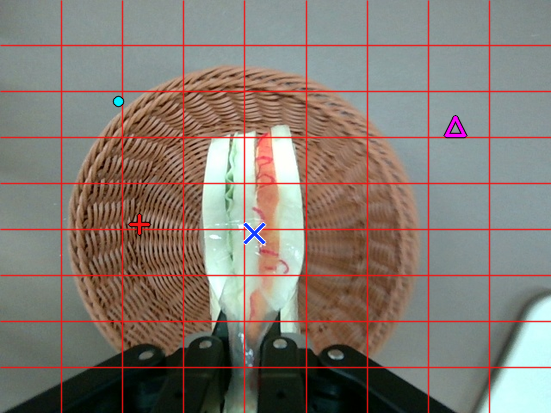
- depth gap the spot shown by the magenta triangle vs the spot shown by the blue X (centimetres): 15.5
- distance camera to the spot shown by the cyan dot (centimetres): 31.1
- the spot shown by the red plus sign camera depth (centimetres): 31.9
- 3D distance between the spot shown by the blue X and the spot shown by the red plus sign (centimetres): 20.7
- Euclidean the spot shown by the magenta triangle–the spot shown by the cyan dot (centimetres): 31.6
